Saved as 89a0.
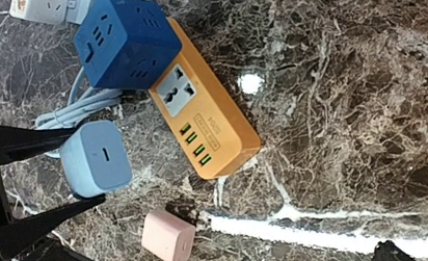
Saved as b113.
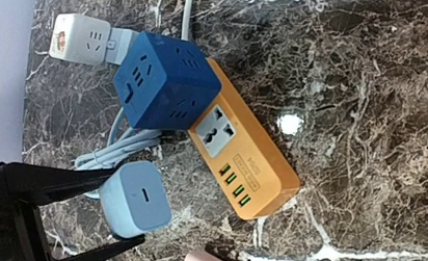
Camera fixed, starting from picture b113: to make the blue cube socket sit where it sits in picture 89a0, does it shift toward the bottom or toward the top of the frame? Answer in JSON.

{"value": "toward the top"}

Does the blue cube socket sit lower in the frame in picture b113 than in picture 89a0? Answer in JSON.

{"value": "yes"}

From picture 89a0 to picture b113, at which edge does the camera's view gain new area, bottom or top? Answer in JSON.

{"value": "top"}

